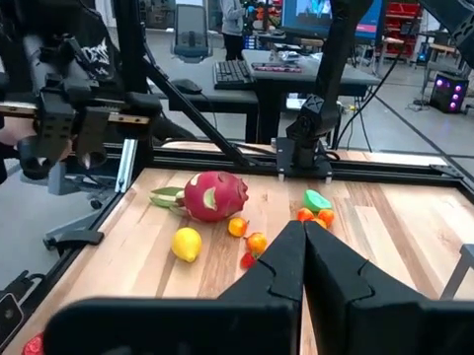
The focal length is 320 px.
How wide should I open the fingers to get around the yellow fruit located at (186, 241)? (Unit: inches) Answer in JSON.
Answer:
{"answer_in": 1.6}
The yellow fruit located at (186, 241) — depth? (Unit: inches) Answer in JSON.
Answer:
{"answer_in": 18.2}
